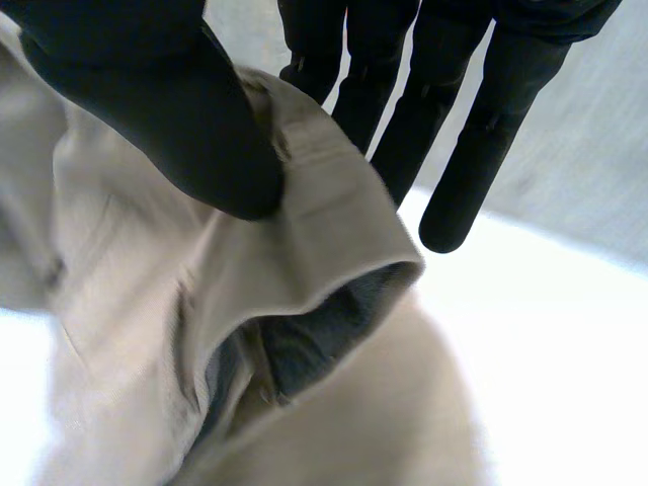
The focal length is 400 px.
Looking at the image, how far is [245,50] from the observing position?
0.799m

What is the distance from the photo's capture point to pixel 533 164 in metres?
0.629

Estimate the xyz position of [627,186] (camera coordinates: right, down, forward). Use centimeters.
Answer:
(45.2, -7.8, 58.1)

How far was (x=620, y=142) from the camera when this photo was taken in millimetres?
569

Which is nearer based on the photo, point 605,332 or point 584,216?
point 605,332

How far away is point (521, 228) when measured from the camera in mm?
666

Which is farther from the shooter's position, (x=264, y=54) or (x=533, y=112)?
(x=264, y=54)

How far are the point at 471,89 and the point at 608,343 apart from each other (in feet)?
1.362

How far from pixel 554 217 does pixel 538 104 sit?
179 mm

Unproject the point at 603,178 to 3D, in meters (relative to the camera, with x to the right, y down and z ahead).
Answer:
(0.424, -0.091, 0.591)

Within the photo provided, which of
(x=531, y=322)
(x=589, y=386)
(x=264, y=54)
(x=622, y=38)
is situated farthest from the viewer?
(x=264, y=54)

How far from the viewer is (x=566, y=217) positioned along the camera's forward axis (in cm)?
63.0

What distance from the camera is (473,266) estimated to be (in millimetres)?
517

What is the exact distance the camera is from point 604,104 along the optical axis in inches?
22.19

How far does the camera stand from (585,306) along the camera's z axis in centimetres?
50.8

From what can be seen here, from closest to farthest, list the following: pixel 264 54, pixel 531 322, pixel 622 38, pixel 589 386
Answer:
pixel 589 386, pixel 531 322, pixel 622 38, pixel 264 54

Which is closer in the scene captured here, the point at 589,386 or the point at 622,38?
the point at 589,386

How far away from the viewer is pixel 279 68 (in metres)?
0.784

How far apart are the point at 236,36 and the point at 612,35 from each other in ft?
2.090

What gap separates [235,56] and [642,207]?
0.765 m

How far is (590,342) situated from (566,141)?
0.323 meters

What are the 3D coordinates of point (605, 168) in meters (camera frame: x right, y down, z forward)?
(0.424, -0.106, 0.587)

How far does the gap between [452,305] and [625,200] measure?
1.260ft
